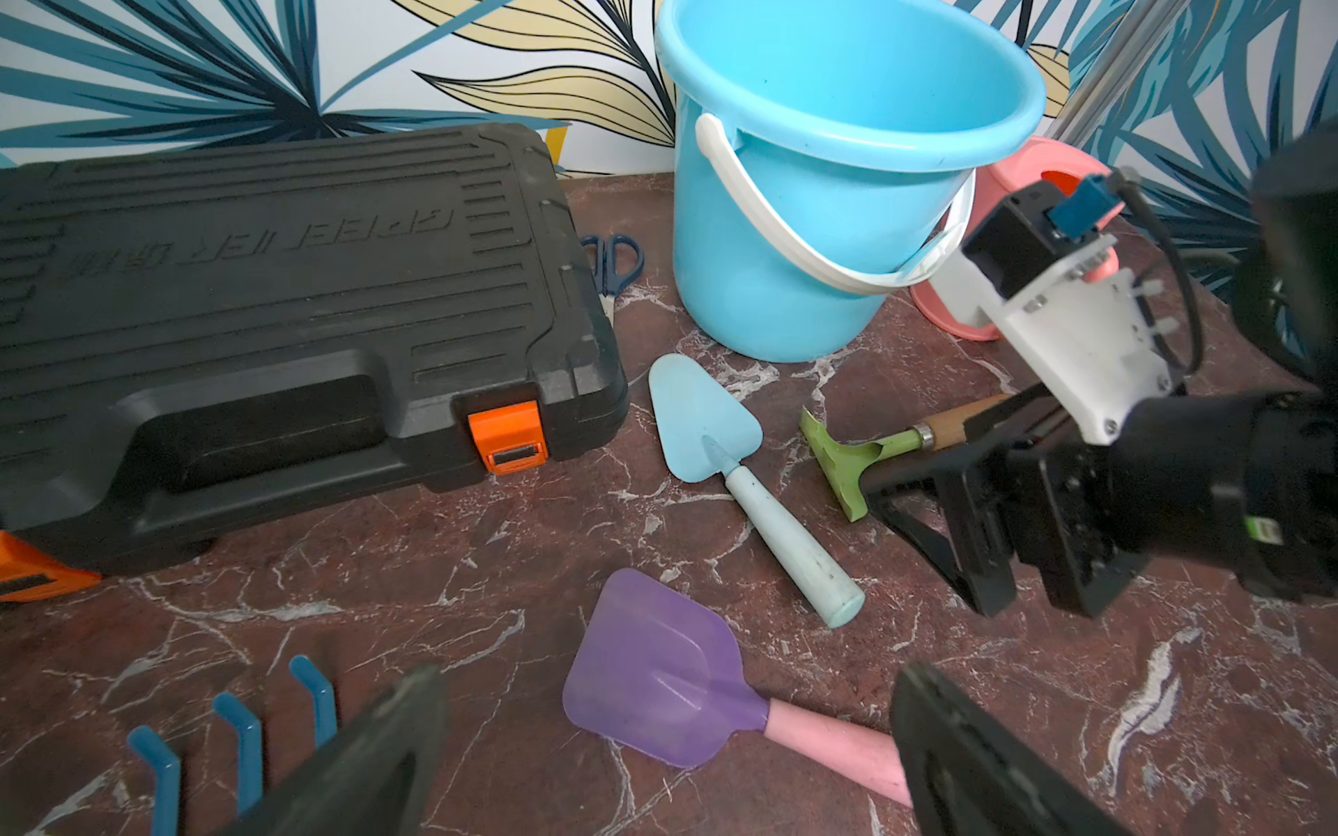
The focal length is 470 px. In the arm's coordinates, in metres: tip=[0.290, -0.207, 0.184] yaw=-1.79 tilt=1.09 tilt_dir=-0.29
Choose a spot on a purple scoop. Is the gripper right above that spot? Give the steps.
Purple scoop: at (657, 689)
Spot straight below the gripper: (625, 734)
Offset right in the picture: about 0.016 m
Offset up in the picture: about 0.019 m
Picture right, in the arm's axes = (cos(yaw), sin(yaw)) = (cos(-1.79), sin(-1.79)) = (-0.217, -0.976)
Picture up, in the arm's axes = (-sin(yaw), cos(yaw)) = (0.976, -0.217)
Move = offset right * picture right + offset up * picture up = 0.016 * (-0.217, -0.976) + 0.019 * (0.976, -0.217) = (0.015, -0.020) m
Goal = tip + move = (0.290, -0.207) + (0.015, -0.020) = (0.305, -0.227) m
Distance to move = sqrt(0.015^2 + (-0.020)^2) = 0.025 m
Lined up (within 0.02 m)? 0.025 >= 0.02, so no
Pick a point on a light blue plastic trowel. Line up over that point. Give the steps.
Light blue plastic trowel: at (708, 425)
Spot straight below the gripper: (625, 734)
Offset right in the picture: about 0.052 m
Offset up in the picture: about 0.176 m
Picture right, in the arm's axes = (cos(yaw), sin(yaw)) = (cos(-1.79), sin(-1.79)) = (-0.217, -0.976)
Picture up, in the arm's axes = (-sin(yaw), cos(yaw)) = (0.976, -0.217)
Move = offset right * picture right + offset up * picture up = 0.052 * (-0.217, -0.976) + 0.176 * (0.976, -0.217) = (0.160, -0.089) m
Goal = tip + move = (0.290, -0.207) + (0.160, -0.089) = (0.450, -0.296) m
Distance to move = sqrt(0.160^2 + (-0.089)^2) = 0.183 m
Already lined up (within 0.02 m)? 0.183 >= 0.02, so no
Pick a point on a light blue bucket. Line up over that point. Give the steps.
Light blue bucket: at (847, 106)
Spot straight below the gripper: (625, 734)
Offset right in the picture: about 0.149 m
Offset up in the picture: about 0.377 m
Picture right, in the arm's axes = (cos(yaw), sin(yaw)) = (cos(-1.79), sin(-1.79)) = (-0.217, -0.976)
Picture up, in the arm's axes = (-sin(yaw), cos(yaw)) = (0.976, -0.217)
Move = offset right * picture right + offset up * picture up = 0.149 * (-0.217, -0.976) + 0.377 * (0.976, -0.217) = (0.336, -0.227) m
Goal = tip + move = (0.290, -0.207) + (0.336, -0.227) = (0.626, -0.434) m
Distance to move = sqrt(0.336^2 + (-0.227)^2) = 0.405 m
Already lined up (within 0.02 m)? 0.405 >= 0.02, so no
